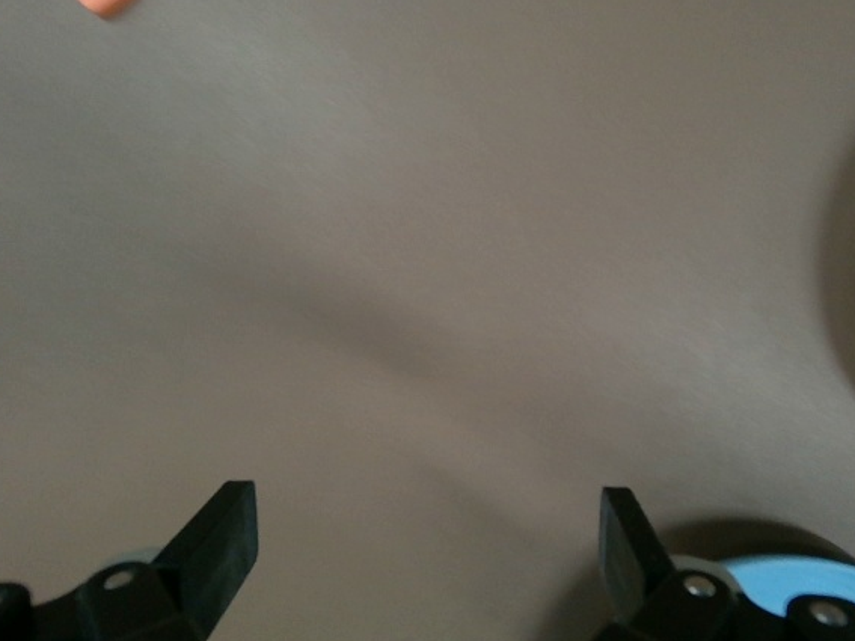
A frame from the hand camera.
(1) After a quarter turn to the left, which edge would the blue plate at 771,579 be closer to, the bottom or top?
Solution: top
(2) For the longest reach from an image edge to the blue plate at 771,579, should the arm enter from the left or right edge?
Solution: left
